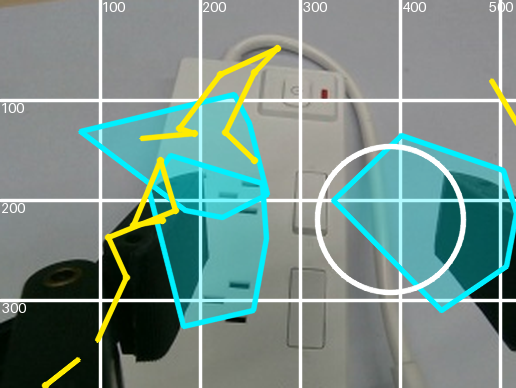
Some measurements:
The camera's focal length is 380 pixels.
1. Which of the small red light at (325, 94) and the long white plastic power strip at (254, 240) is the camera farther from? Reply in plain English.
The small red light sits farther back.
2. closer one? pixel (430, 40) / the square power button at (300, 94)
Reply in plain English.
The square power button at (300, 94), it seems.
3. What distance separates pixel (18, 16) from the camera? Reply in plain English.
Pixel (18, 16) sits about 0.244 m away.
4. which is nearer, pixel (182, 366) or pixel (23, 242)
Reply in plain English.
That's pixel (182, 366).
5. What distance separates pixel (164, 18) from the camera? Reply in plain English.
Estimated at 0.245 m.
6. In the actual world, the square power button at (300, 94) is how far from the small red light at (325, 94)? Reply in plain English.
Approximately 0.012 m.
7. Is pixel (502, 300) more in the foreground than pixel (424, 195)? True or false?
True
